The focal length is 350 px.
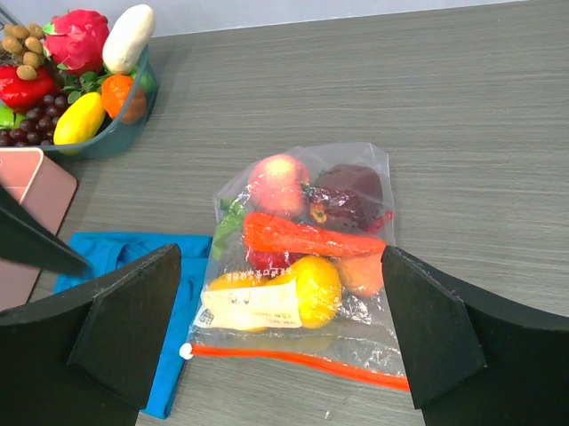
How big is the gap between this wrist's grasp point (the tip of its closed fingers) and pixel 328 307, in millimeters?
198

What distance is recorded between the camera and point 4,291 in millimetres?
494

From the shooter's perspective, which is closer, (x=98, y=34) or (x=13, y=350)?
(x=13, y=350)

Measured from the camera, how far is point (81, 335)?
0.078m

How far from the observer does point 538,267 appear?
37.0cm

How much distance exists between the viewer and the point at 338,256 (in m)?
0.343

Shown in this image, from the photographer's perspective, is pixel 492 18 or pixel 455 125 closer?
pixel 455 125

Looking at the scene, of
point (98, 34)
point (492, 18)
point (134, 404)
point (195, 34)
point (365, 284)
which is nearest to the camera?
point (134, 404)

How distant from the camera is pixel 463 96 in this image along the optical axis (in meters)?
0.479

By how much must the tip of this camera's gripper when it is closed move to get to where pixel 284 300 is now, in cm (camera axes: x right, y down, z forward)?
(0.2, 6.4, 17.5)

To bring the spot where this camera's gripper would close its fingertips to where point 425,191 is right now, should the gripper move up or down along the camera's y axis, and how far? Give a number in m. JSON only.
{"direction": "up", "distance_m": 0.045}

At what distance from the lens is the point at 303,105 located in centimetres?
54.7

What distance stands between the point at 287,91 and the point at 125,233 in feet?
1.105

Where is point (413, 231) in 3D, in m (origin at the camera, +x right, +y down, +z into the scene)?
(0.155, 0.023, 0.422)

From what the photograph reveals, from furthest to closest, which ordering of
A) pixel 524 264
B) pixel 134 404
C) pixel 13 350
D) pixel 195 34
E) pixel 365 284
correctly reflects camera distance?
pixel 195 34
pixel 524 264
pixel 365 284
pixel 134 404
pixel 13 350

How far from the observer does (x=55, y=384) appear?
0.071 metres

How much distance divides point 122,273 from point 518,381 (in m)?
0.103

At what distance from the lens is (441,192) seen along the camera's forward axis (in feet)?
1.417

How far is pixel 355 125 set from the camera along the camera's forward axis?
1.659 feet

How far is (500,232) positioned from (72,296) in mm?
429

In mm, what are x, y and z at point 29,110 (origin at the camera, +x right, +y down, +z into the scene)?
(-456, -182, 614)

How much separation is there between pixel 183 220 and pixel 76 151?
0.236 meters

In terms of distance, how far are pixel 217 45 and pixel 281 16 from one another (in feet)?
0.436

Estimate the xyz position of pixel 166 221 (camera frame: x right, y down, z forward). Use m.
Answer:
(-0.180, 0.013, 0.527)

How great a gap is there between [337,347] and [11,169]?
2.015ft

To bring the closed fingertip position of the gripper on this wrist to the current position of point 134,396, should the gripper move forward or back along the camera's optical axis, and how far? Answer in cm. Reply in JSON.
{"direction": "back", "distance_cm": 4.4}
